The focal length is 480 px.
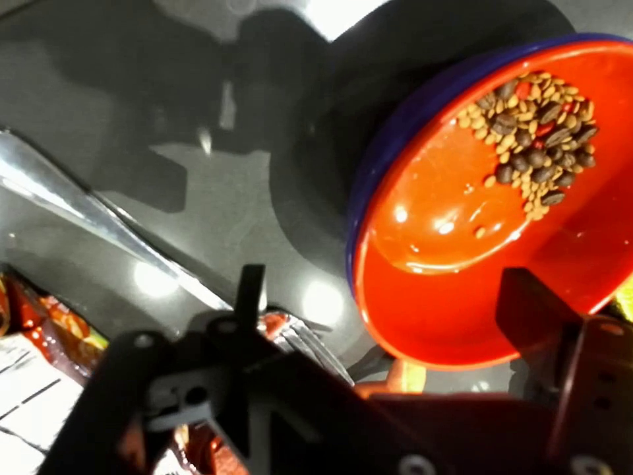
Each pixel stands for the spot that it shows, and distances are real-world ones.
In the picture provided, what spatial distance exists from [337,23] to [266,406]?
0.138 m

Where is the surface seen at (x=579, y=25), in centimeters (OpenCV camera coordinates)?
(10.6, -8.5, 19.9)

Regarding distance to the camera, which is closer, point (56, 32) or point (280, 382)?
point (280, 382)

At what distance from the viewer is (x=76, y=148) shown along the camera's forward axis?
6.86 inches

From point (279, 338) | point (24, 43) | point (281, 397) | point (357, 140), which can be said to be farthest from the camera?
point (279, 338)

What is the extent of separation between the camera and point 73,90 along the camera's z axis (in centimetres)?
16.3

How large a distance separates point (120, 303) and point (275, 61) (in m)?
0.128

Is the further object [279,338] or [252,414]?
[279,338]

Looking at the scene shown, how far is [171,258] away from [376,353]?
13.8cm

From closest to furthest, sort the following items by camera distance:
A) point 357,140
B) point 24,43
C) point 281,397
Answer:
point 281,397
point 24,43
point 357,140

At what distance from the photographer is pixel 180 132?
0.596ft

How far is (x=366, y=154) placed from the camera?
0.638 ft

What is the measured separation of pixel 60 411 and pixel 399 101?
19.1cm

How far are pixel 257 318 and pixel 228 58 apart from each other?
3.84 inches

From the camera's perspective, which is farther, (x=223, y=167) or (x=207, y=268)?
(x=207, y=268)

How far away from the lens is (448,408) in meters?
0.095

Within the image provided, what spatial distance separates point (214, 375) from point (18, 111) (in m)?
0.120

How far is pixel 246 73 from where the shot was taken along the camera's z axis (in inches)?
6.92

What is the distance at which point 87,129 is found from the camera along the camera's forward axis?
17.2cm

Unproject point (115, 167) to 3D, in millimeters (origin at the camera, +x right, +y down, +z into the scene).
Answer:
(-77, -27, 183)

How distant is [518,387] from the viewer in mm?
350

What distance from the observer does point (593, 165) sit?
0.214 metres

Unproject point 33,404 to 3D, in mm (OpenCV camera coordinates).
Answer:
(-117, 69, 195)
